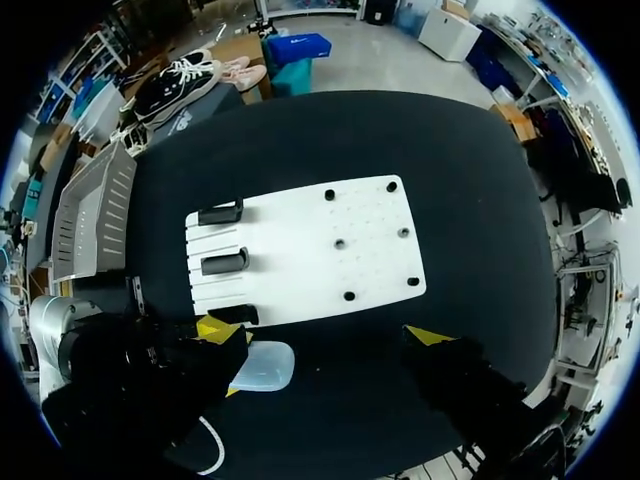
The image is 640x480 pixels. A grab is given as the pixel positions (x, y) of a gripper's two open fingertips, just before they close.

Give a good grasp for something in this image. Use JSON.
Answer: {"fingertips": [[229, 247], [234, 281]]}

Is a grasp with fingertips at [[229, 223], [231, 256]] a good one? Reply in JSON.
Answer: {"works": false, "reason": "finger_hits_object"}

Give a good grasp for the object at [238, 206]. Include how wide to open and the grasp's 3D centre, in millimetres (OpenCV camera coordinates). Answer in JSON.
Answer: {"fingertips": [[225, 201], [226, 233]], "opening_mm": 41, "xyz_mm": [-122, -42, 241]}

